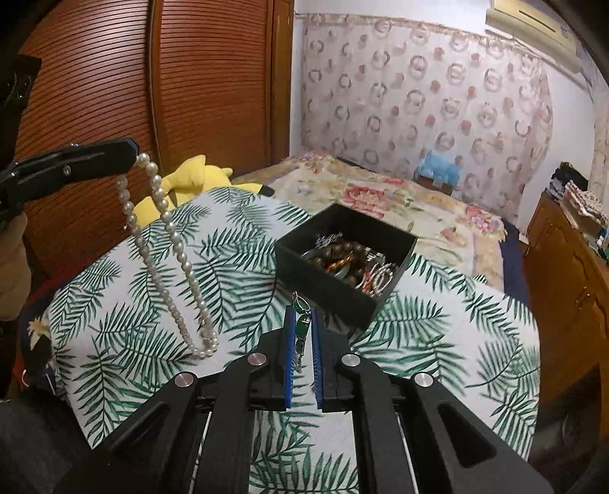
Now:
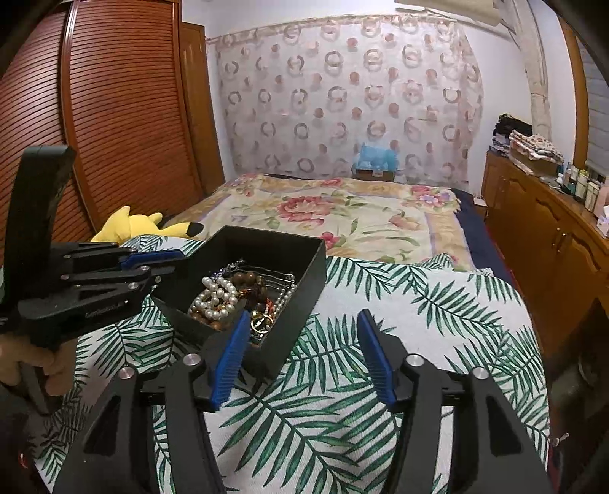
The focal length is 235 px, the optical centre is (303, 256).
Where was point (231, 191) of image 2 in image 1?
[300, 165]
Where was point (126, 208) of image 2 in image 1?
[203, 157]
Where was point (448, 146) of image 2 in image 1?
[508, 176]
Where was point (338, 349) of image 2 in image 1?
[410, 319]
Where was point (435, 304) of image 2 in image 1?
[477, 308]
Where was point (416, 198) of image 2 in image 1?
[469, 218]
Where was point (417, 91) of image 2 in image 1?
[491, 115]
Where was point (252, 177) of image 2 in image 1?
[322, 156]
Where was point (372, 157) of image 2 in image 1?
[436, 166]
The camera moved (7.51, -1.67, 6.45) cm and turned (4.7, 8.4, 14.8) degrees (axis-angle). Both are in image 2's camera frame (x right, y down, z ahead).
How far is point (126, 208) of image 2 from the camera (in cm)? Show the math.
Same point in image 1: (203, 157)
Lens distortion: too large to triangulate
Estimated depth ≈ 62.7 cm
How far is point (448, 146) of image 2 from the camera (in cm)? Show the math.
Same point in image 1: (508, 176)
Lens distortion: too large to triangulate
Estimated depth ≈ 147.1 cm
